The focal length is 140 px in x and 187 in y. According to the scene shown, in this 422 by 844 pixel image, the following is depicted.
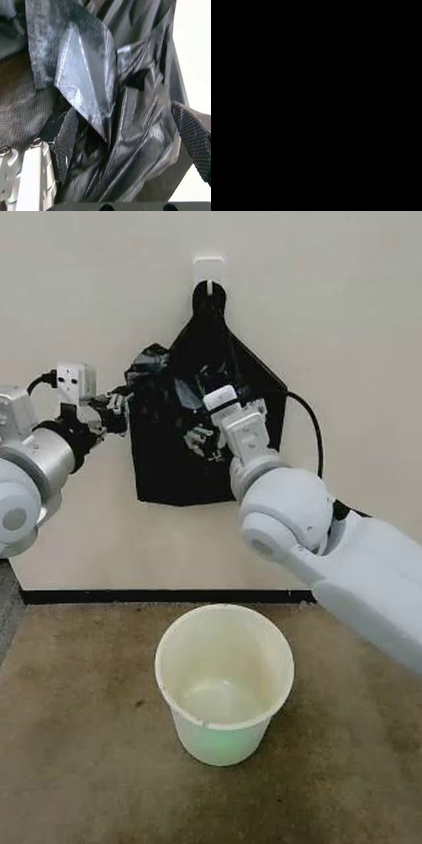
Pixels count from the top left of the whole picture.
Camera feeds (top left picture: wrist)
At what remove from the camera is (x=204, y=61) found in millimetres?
198

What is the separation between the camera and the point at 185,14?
0.629ft

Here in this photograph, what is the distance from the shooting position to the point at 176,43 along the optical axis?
0.20 m

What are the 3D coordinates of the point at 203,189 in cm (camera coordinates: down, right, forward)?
(11.0, 16.9, 23.9)

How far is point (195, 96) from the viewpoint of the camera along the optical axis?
0.21 m

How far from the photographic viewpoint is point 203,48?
7.67 inches

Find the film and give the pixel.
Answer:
(101, 87)

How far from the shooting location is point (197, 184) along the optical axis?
23.9 centimetres

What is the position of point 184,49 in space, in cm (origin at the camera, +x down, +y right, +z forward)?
(-6.1, 11.4, 20.1)

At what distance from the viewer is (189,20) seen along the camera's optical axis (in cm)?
19.1

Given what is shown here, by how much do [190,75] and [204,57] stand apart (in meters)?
0.03

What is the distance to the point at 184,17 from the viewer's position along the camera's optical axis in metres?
0.19

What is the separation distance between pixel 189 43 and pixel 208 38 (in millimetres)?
23
